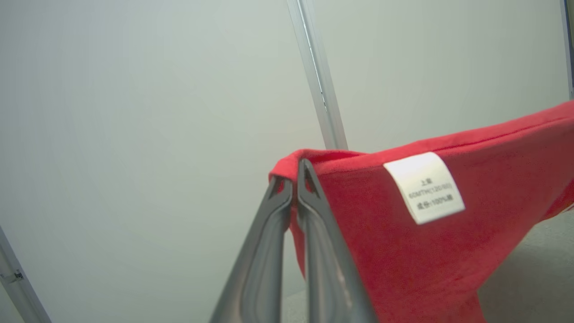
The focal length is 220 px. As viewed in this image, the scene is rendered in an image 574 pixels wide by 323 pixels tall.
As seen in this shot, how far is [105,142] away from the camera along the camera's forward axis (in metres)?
0.500

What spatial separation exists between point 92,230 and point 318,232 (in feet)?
2.244

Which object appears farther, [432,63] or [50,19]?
[432,63]

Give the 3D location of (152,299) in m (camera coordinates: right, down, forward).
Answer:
(-0.364, 0.395, 0.583)

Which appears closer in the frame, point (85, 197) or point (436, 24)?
point (85, 197)

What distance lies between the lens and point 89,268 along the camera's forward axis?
1.742 ft

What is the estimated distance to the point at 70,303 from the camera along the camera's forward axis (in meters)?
0.530

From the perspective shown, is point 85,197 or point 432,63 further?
point 432,63

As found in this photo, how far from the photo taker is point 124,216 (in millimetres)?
535

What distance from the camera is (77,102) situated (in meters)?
0.475

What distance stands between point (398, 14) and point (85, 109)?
812 mm

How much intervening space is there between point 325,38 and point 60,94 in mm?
633

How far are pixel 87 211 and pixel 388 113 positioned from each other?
81.8 centimetres

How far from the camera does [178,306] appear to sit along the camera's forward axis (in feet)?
1.974

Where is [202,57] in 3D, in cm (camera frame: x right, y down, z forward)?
(-20.0, -23.2, 51.8)

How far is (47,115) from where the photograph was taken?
464 mm

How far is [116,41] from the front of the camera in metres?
0.474

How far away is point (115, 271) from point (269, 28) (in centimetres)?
73.3

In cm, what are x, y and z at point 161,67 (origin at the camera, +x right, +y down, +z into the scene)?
(-28.9, -20.5, 50.3)

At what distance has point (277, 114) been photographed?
57.8 cm

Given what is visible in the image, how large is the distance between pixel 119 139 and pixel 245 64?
34.7cm
